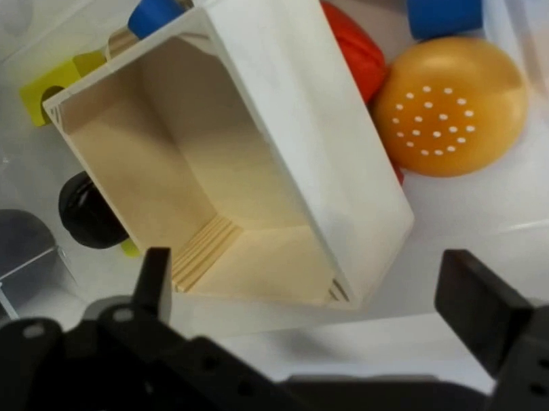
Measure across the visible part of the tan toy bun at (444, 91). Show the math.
True span: about 6.8 cm
Endpoints: (423, 42), (479, 169)
Span in pixels = sqrt((479 - 423)^2 + (169 - 42)^2) = 139 px
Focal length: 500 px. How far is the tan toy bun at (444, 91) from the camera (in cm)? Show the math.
Distance from the camera = focal length * true span / span in pixels = 500 * 6.8 / 139 = 24.5 cm
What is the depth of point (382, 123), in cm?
25.1
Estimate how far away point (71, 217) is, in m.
0.34
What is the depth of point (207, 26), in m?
0.16
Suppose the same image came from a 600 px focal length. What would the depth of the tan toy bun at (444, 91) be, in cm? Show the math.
Distance from the camera = focal length * true span / span in pixels = 600 * 6.8 / 139 = 29.4 cm
